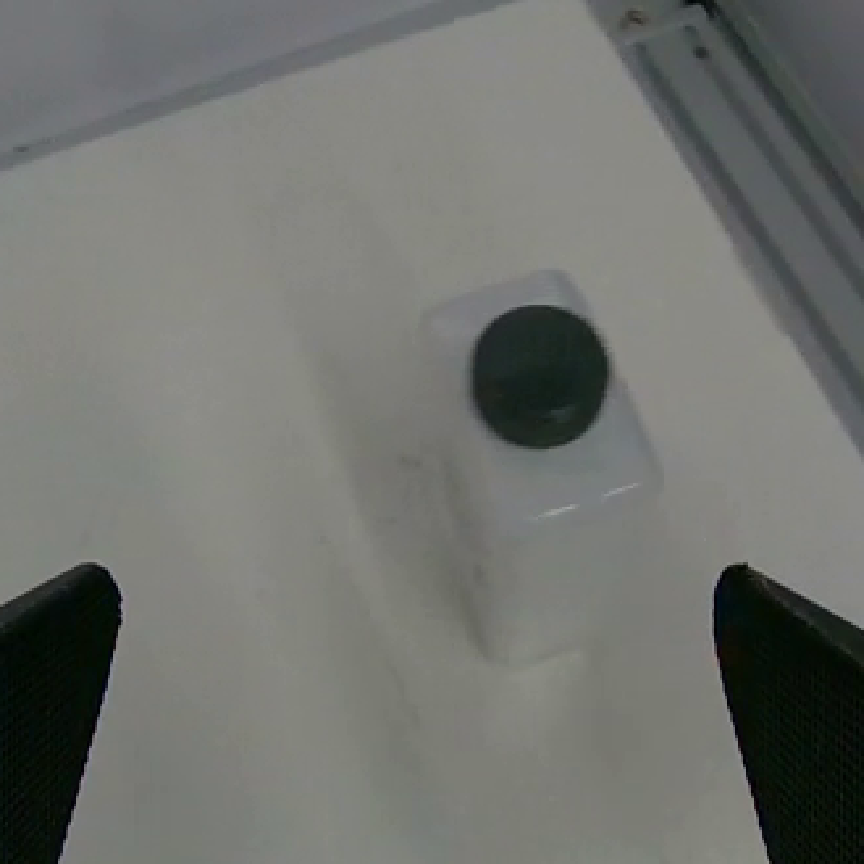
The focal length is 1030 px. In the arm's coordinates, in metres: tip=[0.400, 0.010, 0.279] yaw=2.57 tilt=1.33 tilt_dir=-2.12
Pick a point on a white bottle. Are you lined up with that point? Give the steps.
White bottle: pixel (555, 476)
Going straight down, the gripper lands at: (483, 809)
Offset right in the image ~ 0.026 m
Offset up in the image ~ 0.062 m
Image right, in the arm's axes = (cos(yaw), sin(yaw)) = (cos(2.57), sin(2.57)) = (-0.841, 0.541)
Image up, in the arm's axes = (-sin(yaw), cos(yaw)) = (-0.541, -0.841)
Move = offset right * image right + offset up * image up = 0.026 * (-0.841, 0.541) + 0.062 * (-0.541, -0.841) = (-0.055, -0.038) m
Goal = tip + move = (0.400, 0.010) + (-0.055, -0.038) = (0.345, -0.028) m
Length of the move = sqrt((-0.055)**2 + (-0.038)**2) = 0.067 m
Lined up (within 0.02 m)? 0.067 >= 0.02, so no
